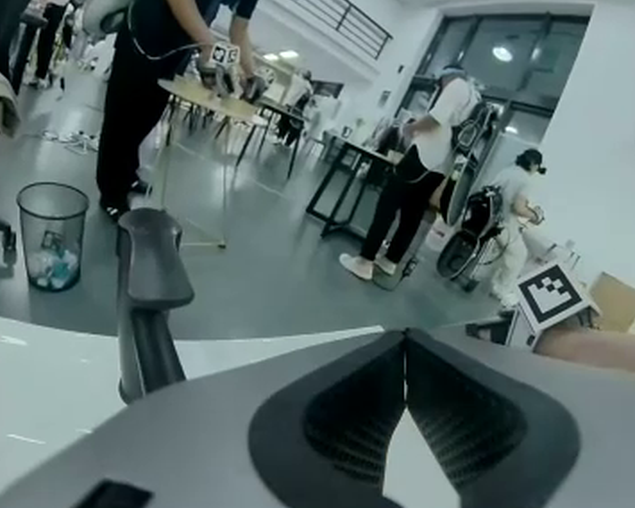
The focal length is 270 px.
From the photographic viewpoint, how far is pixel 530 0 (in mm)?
2191

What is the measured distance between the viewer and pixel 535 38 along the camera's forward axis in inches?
99.20

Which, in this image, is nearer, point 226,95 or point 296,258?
point 226,95

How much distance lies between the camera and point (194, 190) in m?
1.926

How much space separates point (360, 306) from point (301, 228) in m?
0.896

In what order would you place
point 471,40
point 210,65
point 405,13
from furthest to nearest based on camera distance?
1. point 405,13
2. point 471,40
3. point 210,65

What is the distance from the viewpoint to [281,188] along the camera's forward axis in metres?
2.870

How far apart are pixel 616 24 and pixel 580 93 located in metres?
1.288

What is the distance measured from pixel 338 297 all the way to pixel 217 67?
1.221 metres

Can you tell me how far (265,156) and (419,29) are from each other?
4.459 metres

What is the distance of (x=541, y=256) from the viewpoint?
236.8 centimetres

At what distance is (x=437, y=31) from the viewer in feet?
13.641

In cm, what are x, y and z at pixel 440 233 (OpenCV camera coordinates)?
(142.2, -20.5, 293.7)

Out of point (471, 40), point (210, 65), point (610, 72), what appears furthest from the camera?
point (471, 40)

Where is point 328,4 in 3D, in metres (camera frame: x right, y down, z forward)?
(-0.148, -5.155, 4.293)

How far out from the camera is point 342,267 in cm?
182.5

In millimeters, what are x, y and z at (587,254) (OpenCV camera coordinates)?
(3019, 192, 2140)

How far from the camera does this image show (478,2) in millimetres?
2998

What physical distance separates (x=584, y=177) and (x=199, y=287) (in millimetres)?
3818

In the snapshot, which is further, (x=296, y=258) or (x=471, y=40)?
(x=471, y=40)

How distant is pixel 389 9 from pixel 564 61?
174.06 inches

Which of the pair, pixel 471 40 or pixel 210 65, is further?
pixel 471 40

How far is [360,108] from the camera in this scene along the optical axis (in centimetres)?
574.4
